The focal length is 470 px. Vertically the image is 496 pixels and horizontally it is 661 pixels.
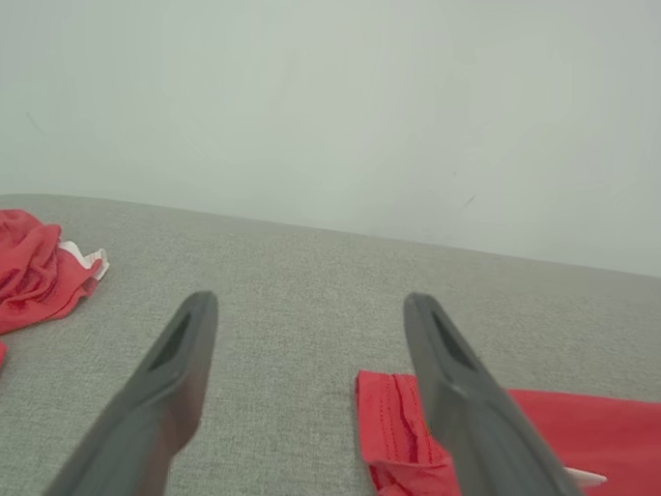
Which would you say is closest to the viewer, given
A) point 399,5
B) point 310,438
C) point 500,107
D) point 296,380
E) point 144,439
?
point 144,439

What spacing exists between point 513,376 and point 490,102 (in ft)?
1.38

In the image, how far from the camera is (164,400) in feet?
0.24

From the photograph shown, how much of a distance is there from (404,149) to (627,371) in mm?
389

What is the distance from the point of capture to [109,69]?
22.09 inches

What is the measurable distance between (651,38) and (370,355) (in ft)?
1.86

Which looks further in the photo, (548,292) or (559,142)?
(559,142)

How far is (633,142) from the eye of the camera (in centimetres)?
64.5

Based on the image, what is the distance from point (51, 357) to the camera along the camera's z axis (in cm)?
24.2

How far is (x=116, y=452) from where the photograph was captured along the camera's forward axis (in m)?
0.06

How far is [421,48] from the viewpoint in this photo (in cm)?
57.9

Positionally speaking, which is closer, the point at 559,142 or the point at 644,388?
the point at 644,388

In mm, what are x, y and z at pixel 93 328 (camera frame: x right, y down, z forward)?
(-143, 48, 268)

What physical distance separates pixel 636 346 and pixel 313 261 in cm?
25.2

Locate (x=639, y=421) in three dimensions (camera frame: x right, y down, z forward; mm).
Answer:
(173, 97, 261)

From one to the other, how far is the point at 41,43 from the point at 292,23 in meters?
0.30

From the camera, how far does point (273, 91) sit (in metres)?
0.59

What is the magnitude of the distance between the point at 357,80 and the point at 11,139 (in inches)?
17.85

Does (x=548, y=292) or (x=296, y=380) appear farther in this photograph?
(x=548, y=292)

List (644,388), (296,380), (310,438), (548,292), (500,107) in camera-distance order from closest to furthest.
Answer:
1. (310,438)
2. (296,380)
3. (644,388)
4. (548,292)
5. (500,107)

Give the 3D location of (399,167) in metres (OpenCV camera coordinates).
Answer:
(0.091, -0.106, 0.638)

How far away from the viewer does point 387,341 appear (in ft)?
0.98

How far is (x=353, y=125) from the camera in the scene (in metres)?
0.61
